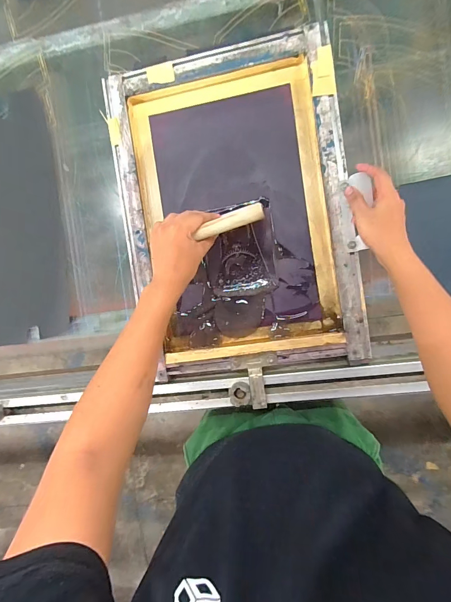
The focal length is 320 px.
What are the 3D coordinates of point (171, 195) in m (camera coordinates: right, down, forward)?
(-0.100, -0.195, 0.593)

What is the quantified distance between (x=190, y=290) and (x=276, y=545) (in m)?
0.415

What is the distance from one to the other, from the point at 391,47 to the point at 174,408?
70.8cm

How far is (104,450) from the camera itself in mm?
325

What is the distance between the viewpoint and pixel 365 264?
0.551 meters

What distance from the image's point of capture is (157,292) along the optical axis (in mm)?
437

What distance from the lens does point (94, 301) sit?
0.632 meters

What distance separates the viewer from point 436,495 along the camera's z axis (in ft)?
3.739

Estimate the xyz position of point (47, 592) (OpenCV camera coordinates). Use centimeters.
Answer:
(-11.8, 19.2, 21.2)

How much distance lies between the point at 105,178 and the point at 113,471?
510 mm

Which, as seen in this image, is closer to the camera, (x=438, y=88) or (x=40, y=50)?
(x=438, y=88)

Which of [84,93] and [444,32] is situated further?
[84,93]

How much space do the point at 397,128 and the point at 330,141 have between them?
0.114m

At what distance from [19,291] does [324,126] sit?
670 millimetres

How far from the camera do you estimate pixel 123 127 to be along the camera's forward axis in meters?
0.568

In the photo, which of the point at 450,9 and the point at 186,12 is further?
the point at 186,12

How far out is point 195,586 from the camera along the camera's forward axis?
0.700 feet

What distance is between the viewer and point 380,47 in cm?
52.0

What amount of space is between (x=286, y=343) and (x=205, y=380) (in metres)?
0.162

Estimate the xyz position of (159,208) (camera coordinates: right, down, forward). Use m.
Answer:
(-0.124, -0.173, 0.599)

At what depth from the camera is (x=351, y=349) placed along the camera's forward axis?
541 millimetres
